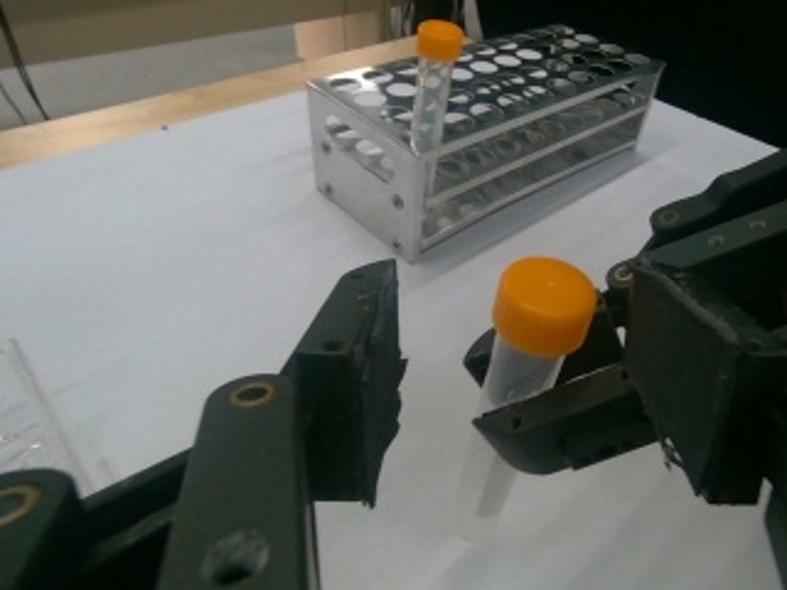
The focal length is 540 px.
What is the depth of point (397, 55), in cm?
59.9
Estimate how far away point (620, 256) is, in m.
0.338
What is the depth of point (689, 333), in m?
0.077
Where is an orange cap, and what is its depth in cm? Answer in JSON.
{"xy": [544, 306], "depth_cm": 10.7}
